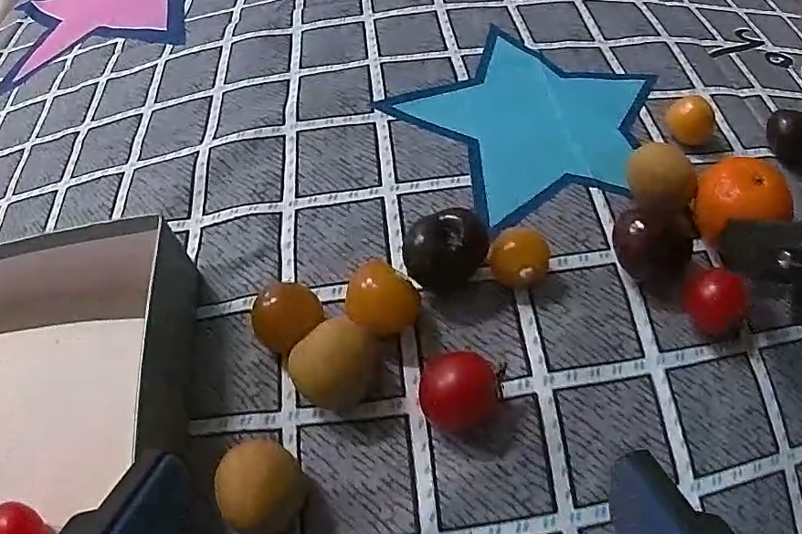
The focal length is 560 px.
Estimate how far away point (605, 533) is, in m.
0.143
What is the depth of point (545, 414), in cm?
16.3
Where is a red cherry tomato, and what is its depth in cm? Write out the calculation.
Position in the image: (459, 384)
Edge pixels: (421, 408), (495, 371)
Apparent span = sqrt((495 - 421)**2 + (408 - 371)**2) = 83 px
Actual span ~ 2.3 cm
Distance from the camera = focal length * actual span / apparent span = 560 * 2.3 / 83 = 15.5 cm
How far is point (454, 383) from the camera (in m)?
0.151
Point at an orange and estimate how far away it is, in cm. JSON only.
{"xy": [737, 186], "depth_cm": 16.8}
